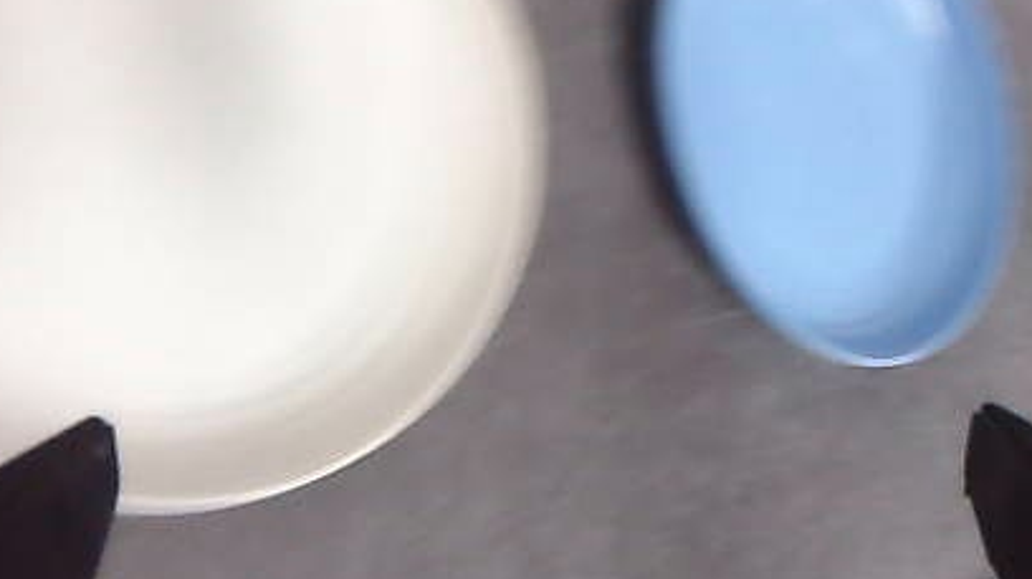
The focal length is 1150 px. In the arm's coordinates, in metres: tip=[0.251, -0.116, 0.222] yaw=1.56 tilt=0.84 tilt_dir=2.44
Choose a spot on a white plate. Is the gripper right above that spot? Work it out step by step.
White plate: pixel (127, 92)
Going straight down, the gripper lands at: (79, 460)
Error right in the picture: about 0.002 m
Error up in the picture: about 0.094 m
Picture right, in the arm's axes = (cos(yaw), sin(yaw)) = (cos(1.56), sin(1.56)) = (0.011, 1.000)
Picture up, in the arm's axes = (-sin(yaw), cos(yaw)) = (-1.000, 0.011)
Move = error right * picture right + error up * picture up = 0.002 * (0.011, 1.000) + 0.094 * (-1.000, 0.011) = (-0.094, 0.003) m
Target = tip + move = (0.251, -0.116) + (-0.094, 0.003) = (0.157, -0.113) m
Length of the move = sqrt((-0.094)^2 + 0.003^2) = 0.094 m
Lined up (within 0.02 m)? 0.094 >= 0.02, so no
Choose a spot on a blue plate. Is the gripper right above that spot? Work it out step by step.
Blue plate: pixel (838, 102)
Going straight down, the gripper lands at: (79, 460)
Error right in the picture: about 0.279 m
Error up in the picture: about 0.138 m
Picture right, in the arm's axes = (cos(yaw), sin(yaw)) = (cos(1.56), sin(1.56)) = (0.011, 1.000)
Picture up, in the arm's axes = (-sin(yaw), cos(yaw)) = (-1.000, 0.011)
Move = error right * picture right + error up * picture up = 0.279 * (0.011, 1.000) + 0.138 * (-1.000, 0.011) = (-0.135, 0.281) m
Target = tip + move = (0.251, -0.116) + (-0.135, 0.281) = (0.116, 0.165) m
Length of the move = sqrt((-0.135)^2 + 0.281^2) = 0.312 m
Lined up (within 0.02 m)? 0.312 >= 0.02, so no
